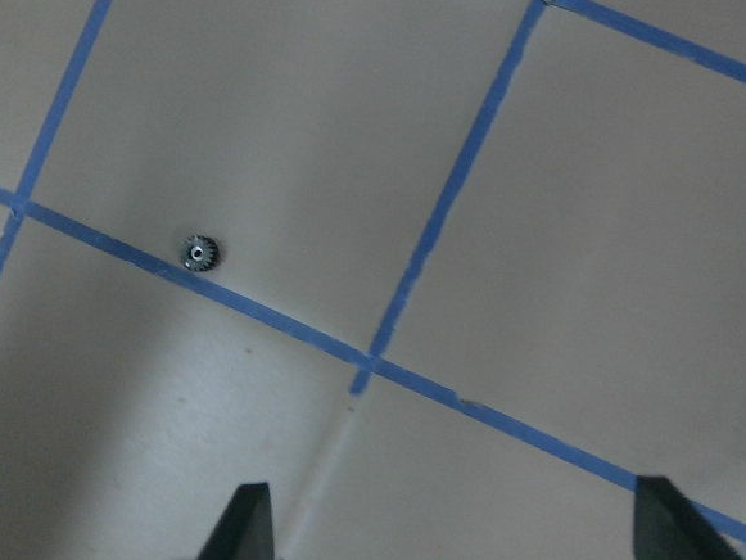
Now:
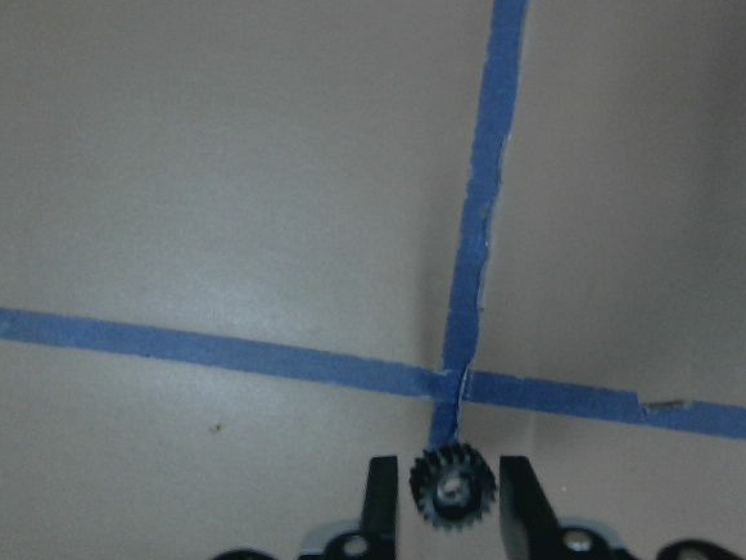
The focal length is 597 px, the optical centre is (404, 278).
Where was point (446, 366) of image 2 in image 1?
[369, 353]
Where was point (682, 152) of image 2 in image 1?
[506, 283]
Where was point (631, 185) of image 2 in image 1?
[479, 292]
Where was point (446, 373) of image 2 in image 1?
[368, 356]
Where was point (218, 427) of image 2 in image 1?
[250, 350]
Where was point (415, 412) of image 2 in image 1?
[348, 371]
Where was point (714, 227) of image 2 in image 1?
[512, 323]
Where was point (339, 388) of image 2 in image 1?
[315, 348]
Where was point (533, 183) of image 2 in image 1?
[434, 277]
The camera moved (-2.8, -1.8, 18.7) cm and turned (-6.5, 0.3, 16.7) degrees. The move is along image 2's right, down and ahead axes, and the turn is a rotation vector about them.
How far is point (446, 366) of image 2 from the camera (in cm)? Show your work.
In image 1: (369, 353)
Lens distortion: small
With the camera's turn undone = (369, 353) rotated by (6.5, -0.3, -16.7) degrees = (379, 293)
Shift in y = 293 - 366 = -73 px
Pixels from centre = 293 - 278 = 15 px
Depth = (focal length * move down - pixels from centre * move ahead) / shift = (597 * (-1.8) - 15 * 18.7) / (-73) = (-1074.6 - 280.5) / (-73) = -1355.1 / (-73) = 18.6 cm
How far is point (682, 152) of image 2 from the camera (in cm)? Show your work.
In image 1: (506, 283)
Lens distortion: small
With the camera's turn undone = (506, 283) rotated by (6.5, -0.3, -16.7) degrees = (491, 187)
Shift in x = 491 - 682 = -191 px
Pixels from centre = 491 - 404 = 87 px
Depth = (focal length * move right - pixels from centre * move ahead) / shift = (597 * (-2.8) - 87 * 18.7) / (-191) = (-1671.6 - 1626.9) / (-191) = -3298.5 / (-191) = 17.3 cm
